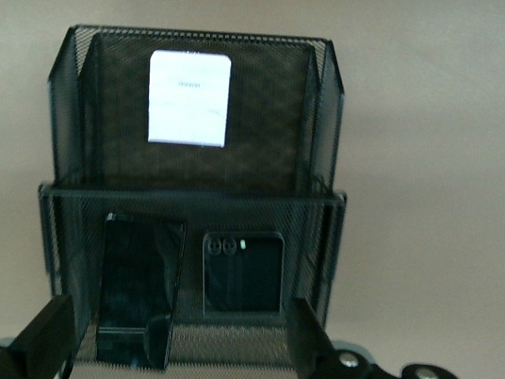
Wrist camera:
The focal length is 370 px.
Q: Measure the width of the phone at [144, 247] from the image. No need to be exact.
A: 69 mm
